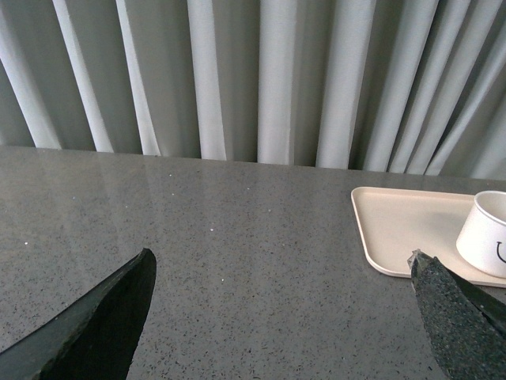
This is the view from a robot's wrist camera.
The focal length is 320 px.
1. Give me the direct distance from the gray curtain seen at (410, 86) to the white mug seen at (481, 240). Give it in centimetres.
29.9
